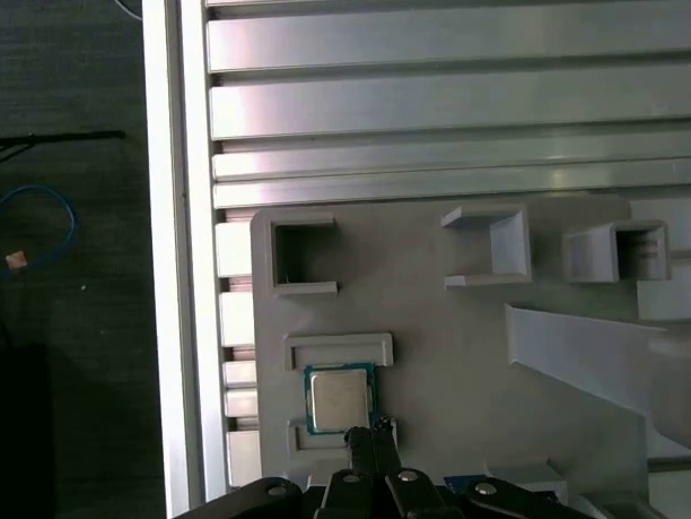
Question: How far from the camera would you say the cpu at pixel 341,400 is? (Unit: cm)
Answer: 23.5

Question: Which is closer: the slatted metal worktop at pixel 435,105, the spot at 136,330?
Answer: slatted metal worktop at pixel 435,105

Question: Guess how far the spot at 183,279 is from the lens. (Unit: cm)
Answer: 26.1

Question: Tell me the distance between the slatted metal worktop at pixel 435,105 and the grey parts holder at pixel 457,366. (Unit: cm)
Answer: 15.1

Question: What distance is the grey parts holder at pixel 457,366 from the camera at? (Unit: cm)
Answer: 25.1

